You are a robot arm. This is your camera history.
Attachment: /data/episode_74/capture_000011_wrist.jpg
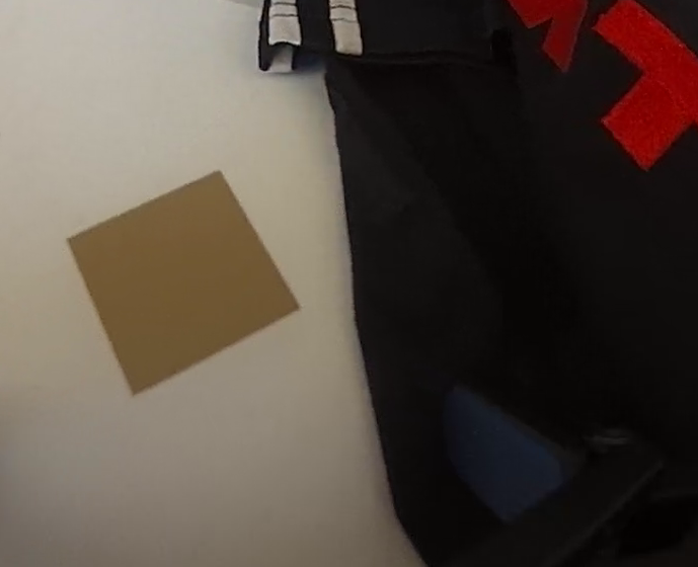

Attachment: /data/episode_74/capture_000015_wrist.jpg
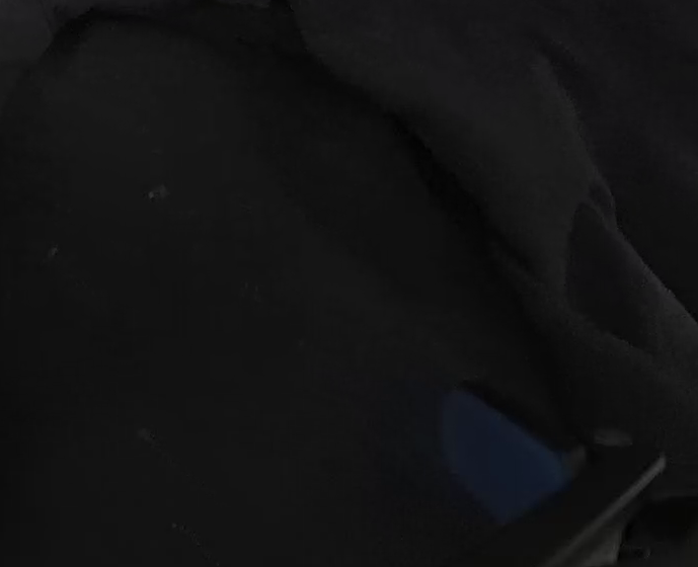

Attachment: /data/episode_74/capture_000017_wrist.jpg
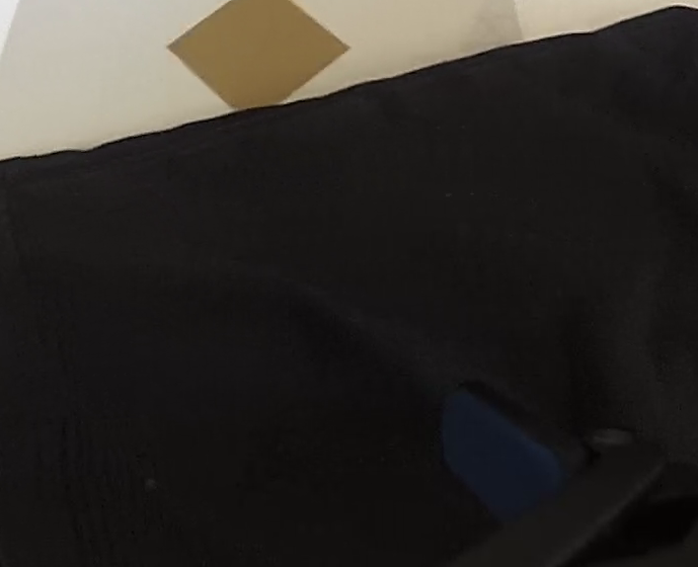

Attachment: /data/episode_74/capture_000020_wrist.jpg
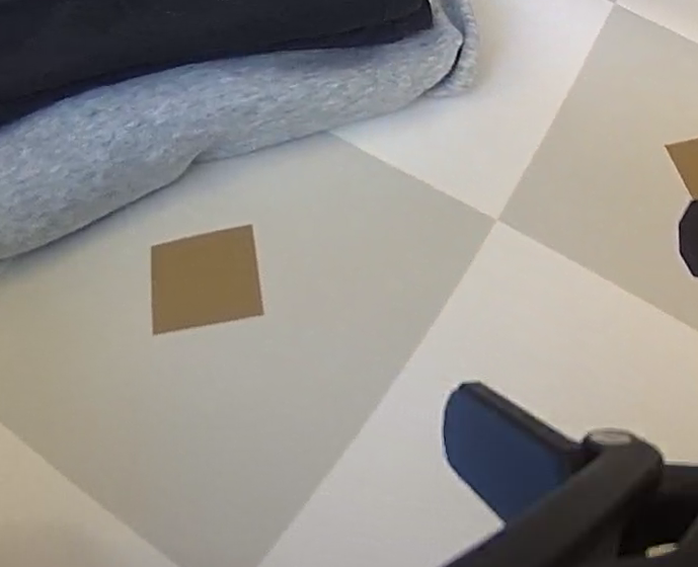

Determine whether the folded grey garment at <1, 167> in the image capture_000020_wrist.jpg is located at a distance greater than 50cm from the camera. no
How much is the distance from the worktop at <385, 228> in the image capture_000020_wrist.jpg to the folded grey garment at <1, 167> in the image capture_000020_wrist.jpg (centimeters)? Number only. 16.3
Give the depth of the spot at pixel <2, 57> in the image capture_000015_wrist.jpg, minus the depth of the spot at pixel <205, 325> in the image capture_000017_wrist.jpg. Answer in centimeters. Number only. -3.0
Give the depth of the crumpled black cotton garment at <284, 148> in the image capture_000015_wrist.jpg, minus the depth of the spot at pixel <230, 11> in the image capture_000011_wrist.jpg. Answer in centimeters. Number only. -5.6
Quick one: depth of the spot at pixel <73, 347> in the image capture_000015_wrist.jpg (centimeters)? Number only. 13.6
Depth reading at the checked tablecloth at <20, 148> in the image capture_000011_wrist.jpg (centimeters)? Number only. 17.9
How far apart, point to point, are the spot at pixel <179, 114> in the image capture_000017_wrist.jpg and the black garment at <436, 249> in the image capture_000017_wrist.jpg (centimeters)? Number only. 8.7
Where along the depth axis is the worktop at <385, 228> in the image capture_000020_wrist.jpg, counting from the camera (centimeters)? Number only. 32.0
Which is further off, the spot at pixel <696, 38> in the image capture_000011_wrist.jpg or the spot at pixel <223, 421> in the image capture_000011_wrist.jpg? spot at pixel <223, 421> in the image capture_000011_wrist.jpg
